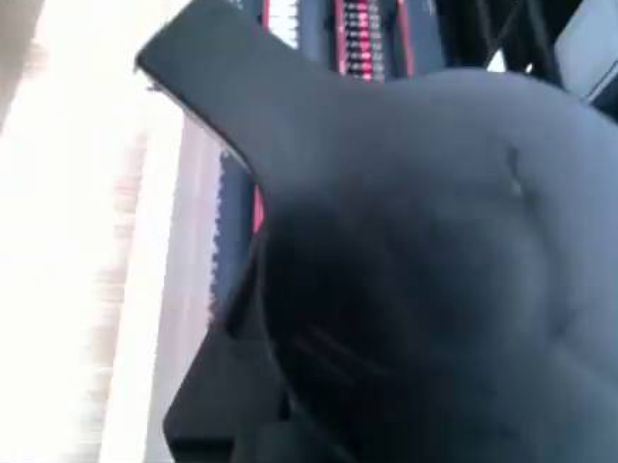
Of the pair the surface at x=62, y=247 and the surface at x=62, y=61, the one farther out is the surface at x=62, y=61.
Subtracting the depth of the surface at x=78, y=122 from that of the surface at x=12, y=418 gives -0.143 m.
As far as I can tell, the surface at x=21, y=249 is 0.538 m from the camera.
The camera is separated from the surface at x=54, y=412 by 0.466 m.
